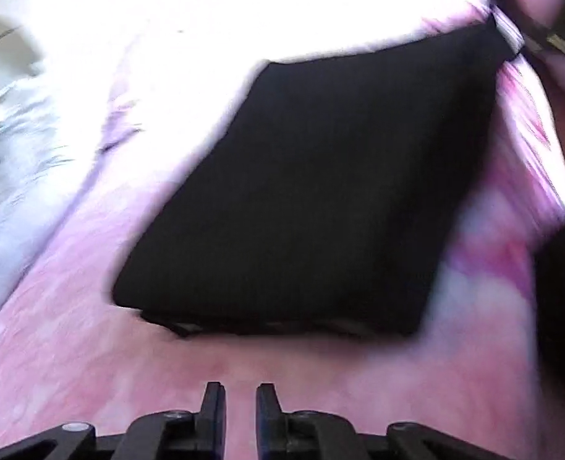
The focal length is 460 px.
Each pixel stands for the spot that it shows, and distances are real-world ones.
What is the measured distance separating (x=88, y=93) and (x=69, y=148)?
0.174 m

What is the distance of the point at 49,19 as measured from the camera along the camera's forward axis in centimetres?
152.2

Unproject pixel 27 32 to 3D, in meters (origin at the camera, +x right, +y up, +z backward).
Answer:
(-1.019, 0.857, -1.572)

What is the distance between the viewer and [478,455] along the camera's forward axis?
7.7cm

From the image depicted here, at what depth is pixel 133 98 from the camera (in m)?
1.058

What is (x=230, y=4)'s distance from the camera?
124.3 cm

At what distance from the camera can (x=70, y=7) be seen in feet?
4.873

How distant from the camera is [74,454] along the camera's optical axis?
75 millimetres

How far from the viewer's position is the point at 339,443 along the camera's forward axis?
0.085 metres

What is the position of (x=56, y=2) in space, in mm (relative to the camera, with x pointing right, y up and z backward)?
(-837, 914, -1473)

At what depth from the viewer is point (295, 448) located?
93 mm

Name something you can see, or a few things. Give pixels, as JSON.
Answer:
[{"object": "pink flowered bedspread", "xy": [64, 350]}, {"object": "black garment", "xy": [311, 183]}]
